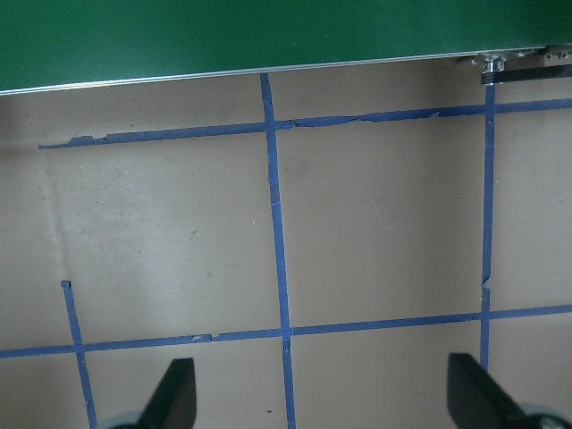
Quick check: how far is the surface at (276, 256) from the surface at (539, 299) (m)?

I get 0.317 metres.

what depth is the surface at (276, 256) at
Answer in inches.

Roughly 18.6 inches.

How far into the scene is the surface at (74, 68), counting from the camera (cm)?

It's 36.2 centimetres away.

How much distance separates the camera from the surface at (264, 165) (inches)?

17.8 inches.

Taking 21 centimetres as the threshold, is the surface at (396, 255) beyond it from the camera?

Yes

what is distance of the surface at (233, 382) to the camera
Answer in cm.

The camera is 50.3 centimetres from the surface at (233, 382).

